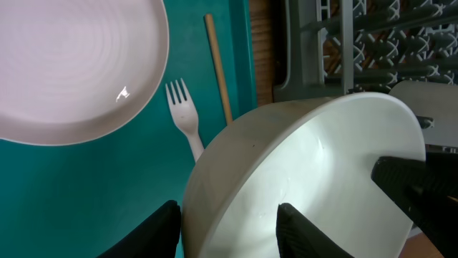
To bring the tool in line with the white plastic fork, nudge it left.
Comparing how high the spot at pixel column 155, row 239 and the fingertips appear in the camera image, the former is lower.
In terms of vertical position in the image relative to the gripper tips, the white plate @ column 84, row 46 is further up.
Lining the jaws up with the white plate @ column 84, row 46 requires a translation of 12.7 cm to the left and 4.8 cm up.
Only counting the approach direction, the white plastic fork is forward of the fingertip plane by 14.9 cm.
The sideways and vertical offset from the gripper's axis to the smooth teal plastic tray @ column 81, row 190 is 14.5 cm to the left and 8.1 cm down.
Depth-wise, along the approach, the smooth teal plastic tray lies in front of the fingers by 10.6 cm.
